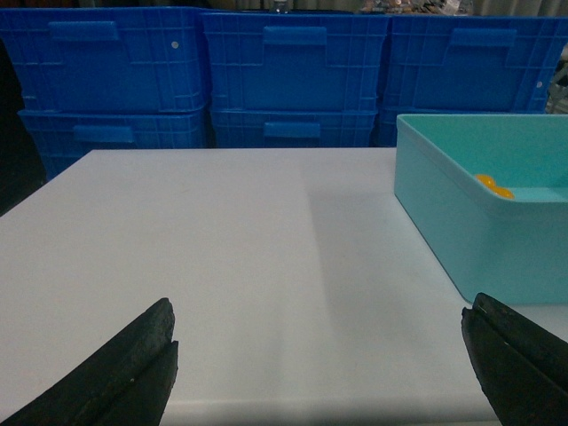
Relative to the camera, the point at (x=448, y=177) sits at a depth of 313 mm.
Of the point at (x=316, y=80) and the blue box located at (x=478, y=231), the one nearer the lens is the blue box located at (x=478, y=231).
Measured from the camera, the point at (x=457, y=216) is 303 mm away.
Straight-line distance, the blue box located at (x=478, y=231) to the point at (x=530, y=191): 269 mm.
